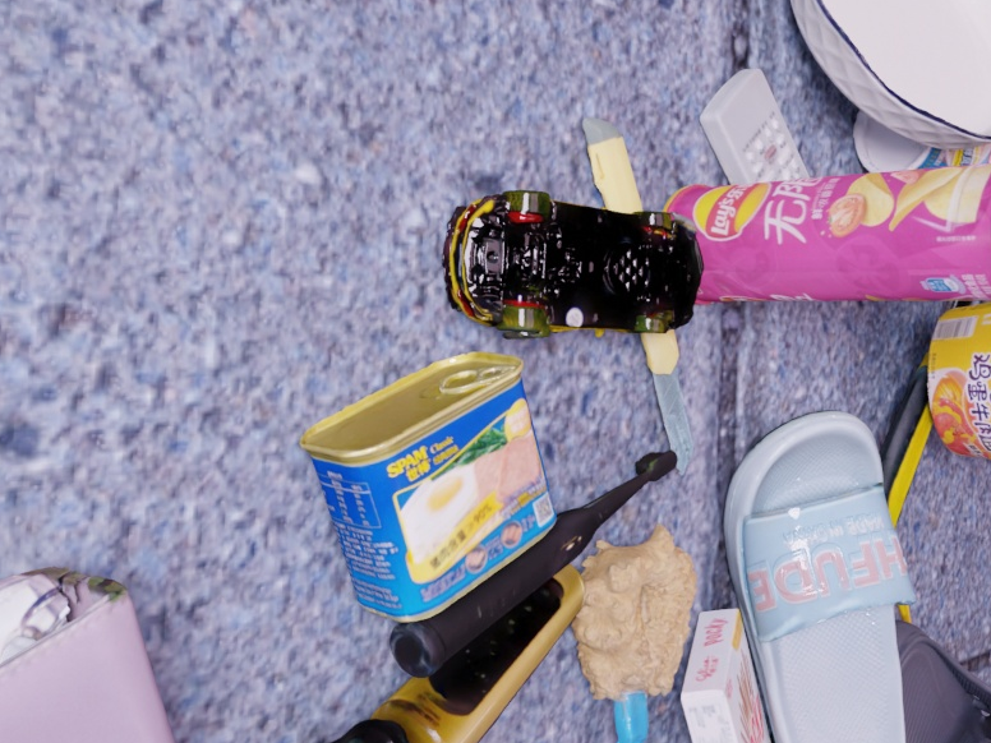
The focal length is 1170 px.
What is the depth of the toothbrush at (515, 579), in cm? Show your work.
Opposite edges: (400, 667), (667, 451)
Physical size across the line of sight ~ 17.1 cm
Apparent size = sqrt((667 - 400)**2 + (667 - 451)**2) = 343 px
Depth = focal length * physical size / apparent size = 1170 * 17.1 / 343 = 58.3 cm
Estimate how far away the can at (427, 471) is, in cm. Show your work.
Opposite edges: (402, 377), (477, 585)
Physical size across the line of sight ~ 9.9 cm
Apparent size = sqrt((477 - 402)**2 + (585 - 377)**2) = 221 px
Depth = focal length * physical size / apparent size = 1170 * 9.9 / 221 = 52.4 cm
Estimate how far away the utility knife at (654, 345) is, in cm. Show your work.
Opposite edges: (593, 119), (690, 456)
Physical size across the line of sight ~ 19.6 cm
Apparent size = sqrt((690 - 593)**2 + (456 - 119)**2) = 351 px
Depth = focal length * physical size / apparent size = 1170 * 19.6 / 351 = 65.3 cm
